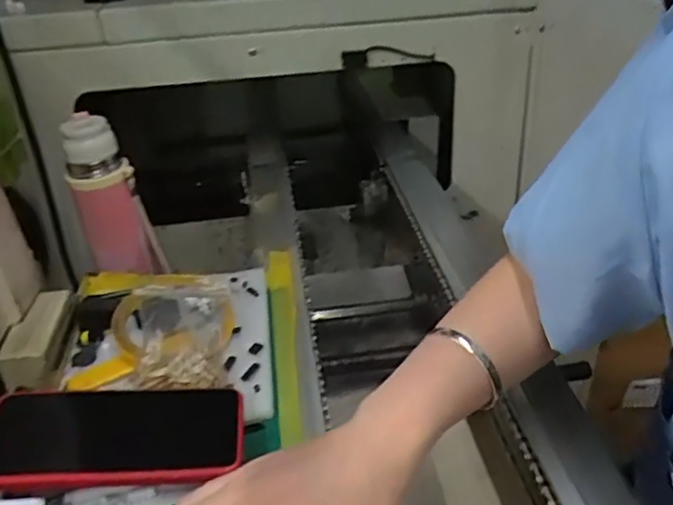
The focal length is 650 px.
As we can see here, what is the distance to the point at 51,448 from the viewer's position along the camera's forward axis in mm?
573

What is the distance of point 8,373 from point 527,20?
71.2 cm

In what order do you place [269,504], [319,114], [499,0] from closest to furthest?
[269,504] → [499,0] → [319,114]

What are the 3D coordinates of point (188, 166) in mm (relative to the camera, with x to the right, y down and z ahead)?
(-263, -153, 1145)

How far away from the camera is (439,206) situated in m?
0.908

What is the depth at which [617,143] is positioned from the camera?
0.296m

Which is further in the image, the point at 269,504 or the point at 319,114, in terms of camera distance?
the point at 319,114

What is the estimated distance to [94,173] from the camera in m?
0.637

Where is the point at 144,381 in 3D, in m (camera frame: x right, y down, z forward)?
(-0.138, 0.092, 0.462)

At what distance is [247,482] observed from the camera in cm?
31.2

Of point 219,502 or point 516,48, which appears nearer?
point 219,502

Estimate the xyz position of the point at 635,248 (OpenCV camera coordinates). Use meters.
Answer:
(0.141, -0.002, 0.305)

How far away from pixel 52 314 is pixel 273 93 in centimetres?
64.6

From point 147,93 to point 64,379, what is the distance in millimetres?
431

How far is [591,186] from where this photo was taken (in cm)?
32.6

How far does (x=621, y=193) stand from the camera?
0.984ft

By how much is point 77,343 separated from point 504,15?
0.618 meters

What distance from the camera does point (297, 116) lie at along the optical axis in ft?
4.273

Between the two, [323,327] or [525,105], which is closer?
[323,327]

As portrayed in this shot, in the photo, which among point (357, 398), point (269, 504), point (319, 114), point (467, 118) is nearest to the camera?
point (269, 504)

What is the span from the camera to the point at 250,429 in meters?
0.447

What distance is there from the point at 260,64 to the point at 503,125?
34.2cm

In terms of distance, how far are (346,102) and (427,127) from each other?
380 millimetres
